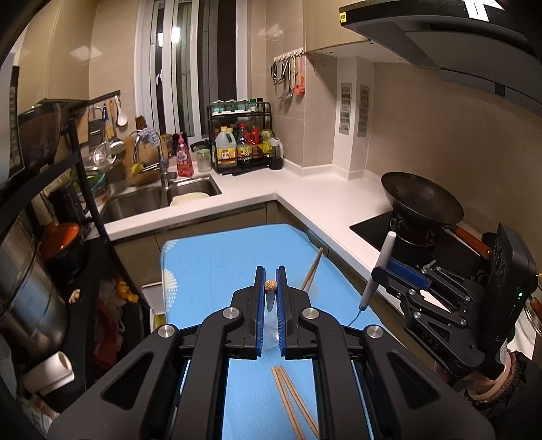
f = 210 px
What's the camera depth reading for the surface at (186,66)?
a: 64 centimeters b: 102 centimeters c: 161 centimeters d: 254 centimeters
b
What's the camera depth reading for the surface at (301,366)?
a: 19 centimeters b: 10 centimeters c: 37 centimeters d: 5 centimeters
c
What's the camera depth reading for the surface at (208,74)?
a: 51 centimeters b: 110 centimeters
b
